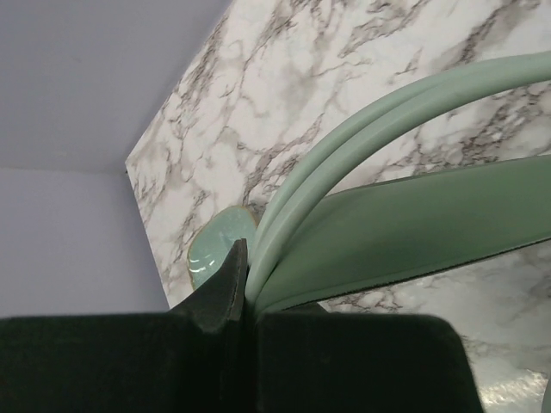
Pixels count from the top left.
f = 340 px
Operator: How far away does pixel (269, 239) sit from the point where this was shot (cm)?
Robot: 9.3 cm, roughly.
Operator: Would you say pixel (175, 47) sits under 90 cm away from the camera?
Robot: Yep
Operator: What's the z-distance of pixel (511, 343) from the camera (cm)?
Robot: Close to 22.7 cm.
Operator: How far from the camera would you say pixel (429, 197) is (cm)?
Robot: About 8.4 cm from the camera.
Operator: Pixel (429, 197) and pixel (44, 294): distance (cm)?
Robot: It comes to 51.1 cm.
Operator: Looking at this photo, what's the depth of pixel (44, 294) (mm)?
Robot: It's 441 mm away.
